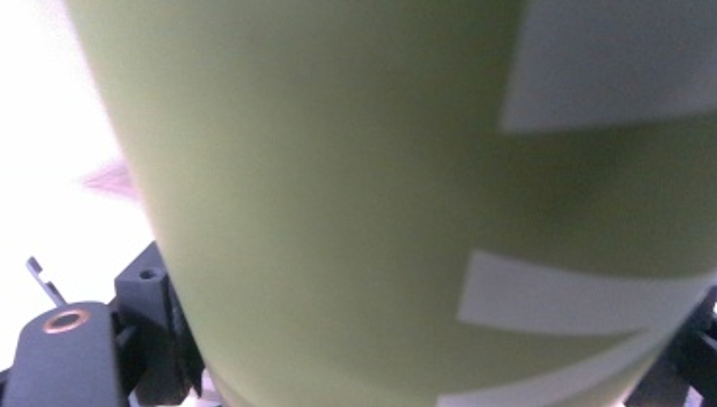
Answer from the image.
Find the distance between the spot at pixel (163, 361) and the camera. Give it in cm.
7.3 cm
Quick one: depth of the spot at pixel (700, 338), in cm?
7.0 cm
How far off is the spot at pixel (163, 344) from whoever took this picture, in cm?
7.2 cm
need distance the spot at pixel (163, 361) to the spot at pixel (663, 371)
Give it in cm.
8.7 cm
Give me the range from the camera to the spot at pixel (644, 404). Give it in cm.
7.8 cm
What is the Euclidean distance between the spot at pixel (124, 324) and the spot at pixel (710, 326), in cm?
9.8 cm
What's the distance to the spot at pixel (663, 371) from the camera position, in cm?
7.5 cm
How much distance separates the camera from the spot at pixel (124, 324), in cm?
7.0 cm
